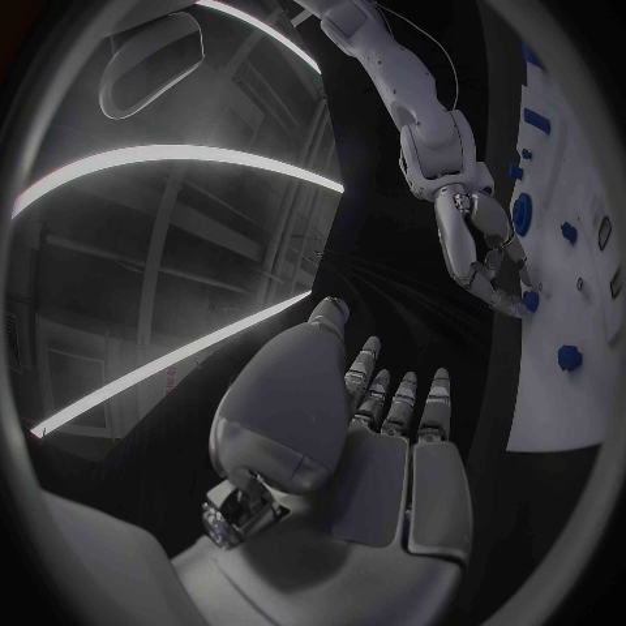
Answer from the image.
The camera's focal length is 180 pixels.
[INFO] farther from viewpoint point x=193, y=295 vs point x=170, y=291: point x=193, y=295
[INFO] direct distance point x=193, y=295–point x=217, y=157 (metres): 1.58
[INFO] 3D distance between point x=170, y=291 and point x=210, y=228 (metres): 0.84
